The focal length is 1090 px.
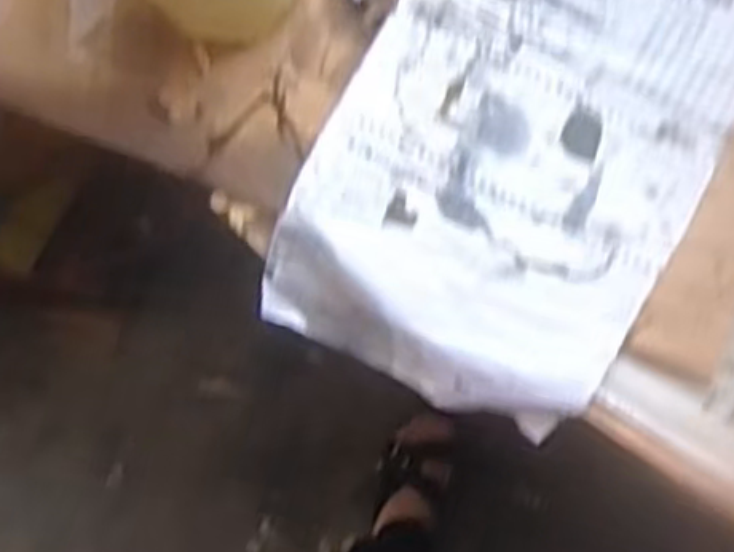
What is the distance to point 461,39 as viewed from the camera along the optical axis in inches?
20.62

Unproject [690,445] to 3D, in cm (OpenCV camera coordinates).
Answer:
(15.4, 8.2, 52.3)

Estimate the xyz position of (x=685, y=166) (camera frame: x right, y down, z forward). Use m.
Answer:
(0.147, -0.050, 0.513)

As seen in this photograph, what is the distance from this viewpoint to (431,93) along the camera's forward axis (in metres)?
0.524

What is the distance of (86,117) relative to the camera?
56.1 cm

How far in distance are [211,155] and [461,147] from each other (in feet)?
0.407

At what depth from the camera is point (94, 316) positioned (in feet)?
4.244

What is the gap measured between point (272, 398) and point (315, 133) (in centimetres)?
80.5

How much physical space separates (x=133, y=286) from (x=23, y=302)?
0.138 meters

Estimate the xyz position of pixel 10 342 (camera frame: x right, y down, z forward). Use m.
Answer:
(-0.435, 0.082, 1.321)

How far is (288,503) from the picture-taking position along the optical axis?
1293 millimetres

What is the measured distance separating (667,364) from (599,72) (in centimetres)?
14.0

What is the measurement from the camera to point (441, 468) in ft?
4.084

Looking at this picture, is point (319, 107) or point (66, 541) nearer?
point (319, 107)

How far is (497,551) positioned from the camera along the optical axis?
1.246 meters

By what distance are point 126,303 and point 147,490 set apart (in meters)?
0.227

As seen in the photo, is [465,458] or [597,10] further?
[465,458]

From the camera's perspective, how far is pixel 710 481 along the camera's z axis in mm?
522

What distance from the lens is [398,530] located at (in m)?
1.231

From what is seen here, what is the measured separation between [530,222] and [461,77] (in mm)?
76
